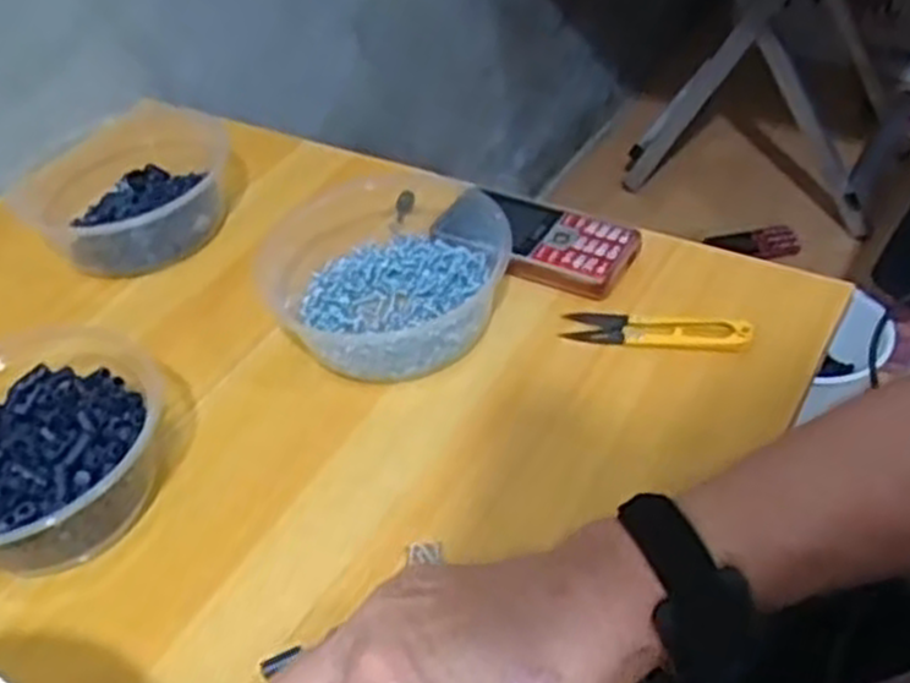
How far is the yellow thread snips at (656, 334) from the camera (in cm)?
56.6
